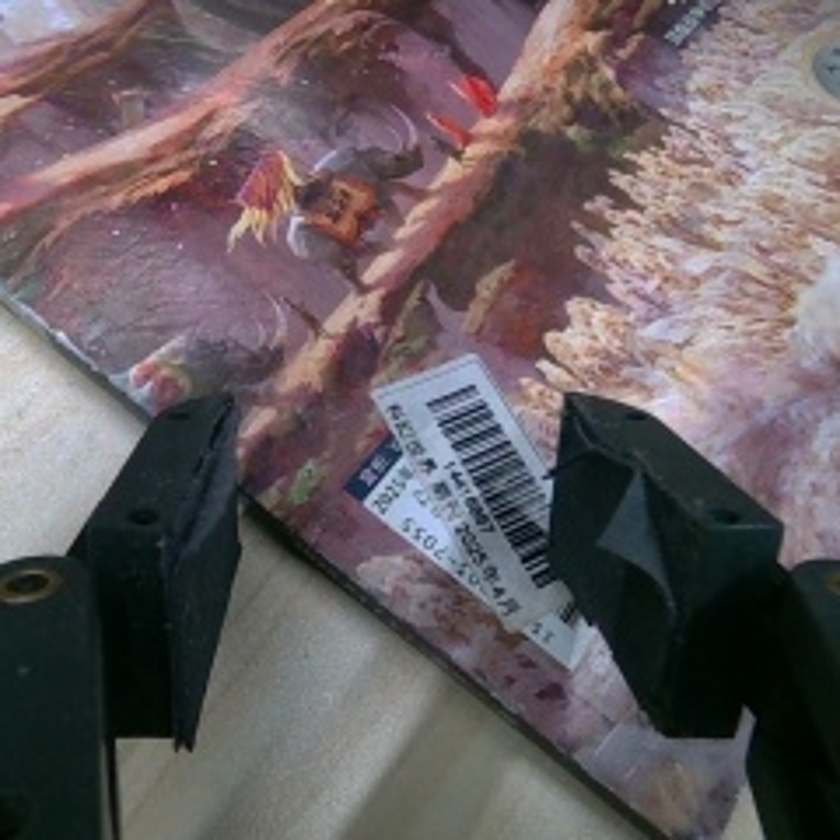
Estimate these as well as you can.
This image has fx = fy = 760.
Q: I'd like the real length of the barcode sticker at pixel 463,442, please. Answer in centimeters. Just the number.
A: 4.0
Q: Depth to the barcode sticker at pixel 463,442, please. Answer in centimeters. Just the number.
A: 11.7
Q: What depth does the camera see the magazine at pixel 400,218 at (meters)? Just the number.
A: 0.133
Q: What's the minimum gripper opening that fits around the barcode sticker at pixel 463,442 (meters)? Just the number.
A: 0.019
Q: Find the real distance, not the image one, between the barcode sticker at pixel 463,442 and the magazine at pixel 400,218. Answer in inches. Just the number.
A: 1.7
